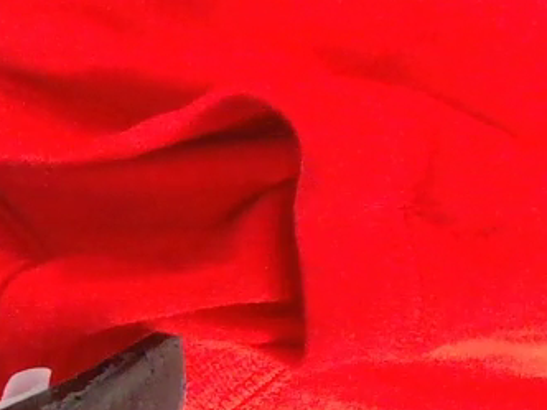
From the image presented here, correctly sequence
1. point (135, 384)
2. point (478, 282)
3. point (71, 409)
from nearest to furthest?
point (71, 409) → point (135, 384) → point (478, 282)

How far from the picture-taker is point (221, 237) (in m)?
0.14

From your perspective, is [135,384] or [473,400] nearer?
[135,384]

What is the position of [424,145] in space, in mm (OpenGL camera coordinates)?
(30, 12, -140)

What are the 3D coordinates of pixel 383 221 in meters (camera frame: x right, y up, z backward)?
(0.022, -0.003, -0.142)

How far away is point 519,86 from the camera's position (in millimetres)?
139

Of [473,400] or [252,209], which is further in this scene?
[473,400]

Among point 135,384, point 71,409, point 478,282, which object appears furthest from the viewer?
point 478,282

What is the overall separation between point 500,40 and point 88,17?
7.6cm

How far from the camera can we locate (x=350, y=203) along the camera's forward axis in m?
0.14

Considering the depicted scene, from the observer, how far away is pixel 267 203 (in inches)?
5.51

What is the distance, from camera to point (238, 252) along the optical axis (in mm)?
139

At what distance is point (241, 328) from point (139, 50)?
0.06 m

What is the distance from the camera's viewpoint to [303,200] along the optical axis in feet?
0.45

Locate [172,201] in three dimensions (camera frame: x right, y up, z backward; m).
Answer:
(-0.018, 0.000, -0.140)

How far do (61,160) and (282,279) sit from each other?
0.04 meters

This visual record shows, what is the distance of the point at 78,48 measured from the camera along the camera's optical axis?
0.13 m

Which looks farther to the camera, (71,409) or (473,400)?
(473,400)

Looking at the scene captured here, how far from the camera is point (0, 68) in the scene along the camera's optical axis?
0.13m

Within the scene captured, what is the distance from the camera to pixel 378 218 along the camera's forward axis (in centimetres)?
14.1

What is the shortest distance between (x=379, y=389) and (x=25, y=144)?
0.09m

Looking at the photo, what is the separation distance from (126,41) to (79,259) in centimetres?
4.1

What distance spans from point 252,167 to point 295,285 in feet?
0.08
